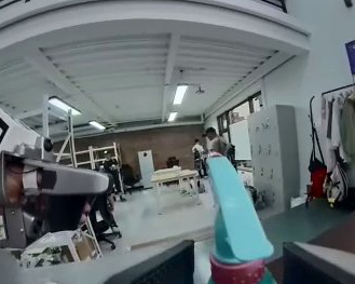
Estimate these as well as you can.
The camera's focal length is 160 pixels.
Could you figure out which of the spot at pixel x=160, y=49 and the spot at pixel x=83, y=129 is farther away? Tell me briefly.
The spot at pixel x=83, y=129.
The spot at pixel x=257, y=143 vs the spot at pixel x=138, y=90, which is nearer the lens? Tell me briefly.
I'd say the spot at pixel x=257, y=143.
What's the extra depth of the spot at pixel x=188, y=141 beyond the spot at pixel x=192, y=228? Tell me briefly.
11.5 ft.
Is the spot at pixel x=157, y=100 in excess of 8 ft from the lens? Return a boolean.
true
